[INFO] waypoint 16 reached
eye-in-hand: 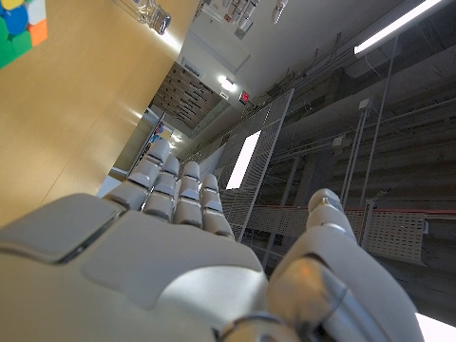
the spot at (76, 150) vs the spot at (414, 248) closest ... spot at (76, 150)
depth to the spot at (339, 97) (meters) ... 4.28
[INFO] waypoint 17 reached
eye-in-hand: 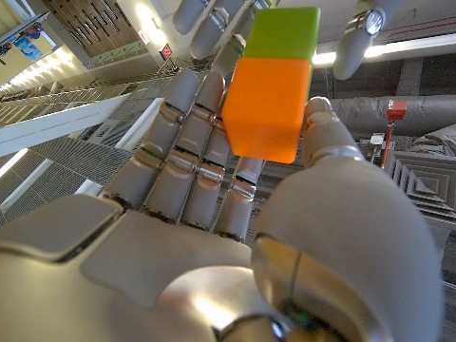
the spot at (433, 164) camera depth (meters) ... 1.31
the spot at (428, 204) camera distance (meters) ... 1.23
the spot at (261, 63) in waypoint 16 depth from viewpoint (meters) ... 4.97
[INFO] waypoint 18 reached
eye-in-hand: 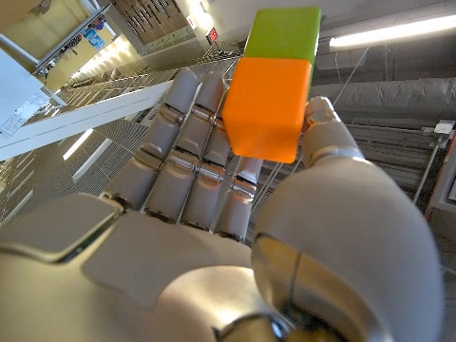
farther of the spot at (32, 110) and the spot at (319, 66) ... spot at (319, 66)
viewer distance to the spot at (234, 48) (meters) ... 5.17
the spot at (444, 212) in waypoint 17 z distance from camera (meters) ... 1.18
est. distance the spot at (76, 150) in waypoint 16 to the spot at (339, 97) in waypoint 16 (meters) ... 4.75
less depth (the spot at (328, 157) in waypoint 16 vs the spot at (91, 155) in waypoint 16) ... spot at (91, 155) in waypoint 16
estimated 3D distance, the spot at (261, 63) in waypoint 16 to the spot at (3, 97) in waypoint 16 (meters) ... 5.33
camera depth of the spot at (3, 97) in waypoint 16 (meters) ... 0.25
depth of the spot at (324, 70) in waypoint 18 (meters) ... 4.57
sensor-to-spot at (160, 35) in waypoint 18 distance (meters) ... 6.90
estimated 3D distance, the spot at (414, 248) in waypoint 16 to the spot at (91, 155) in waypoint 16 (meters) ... 1.89
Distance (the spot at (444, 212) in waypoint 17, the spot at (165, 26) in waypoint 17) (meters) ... 5.41
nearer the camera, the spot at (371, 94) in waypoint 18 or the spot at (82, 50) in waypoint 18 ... spot at (371, 94) in waypoint 18
